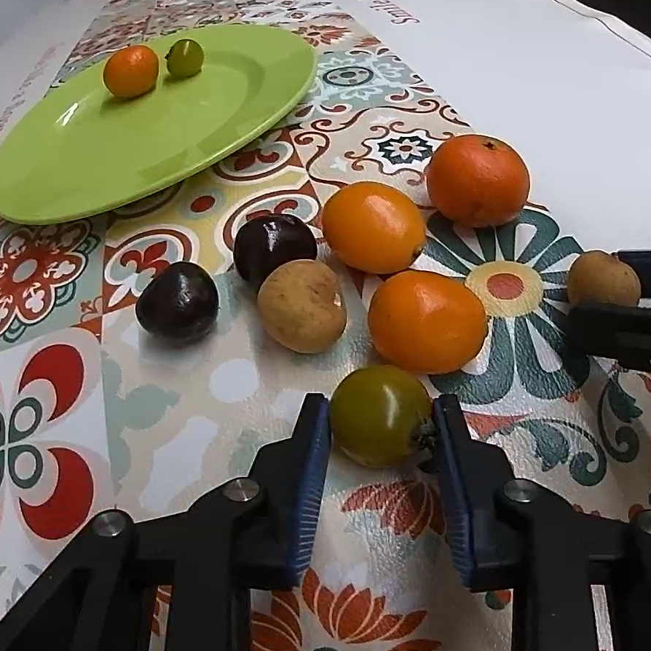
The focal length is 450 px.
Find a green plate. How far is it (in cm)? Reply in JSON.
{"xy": [87, 151], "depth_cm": 21.6}
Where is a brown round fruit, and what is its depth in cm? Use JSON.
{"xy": [298, 302], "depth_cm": 12.8}
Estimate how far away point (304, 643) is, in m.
0.09
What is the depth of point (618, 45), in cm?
33.8
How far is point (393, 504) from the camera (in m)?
0.12
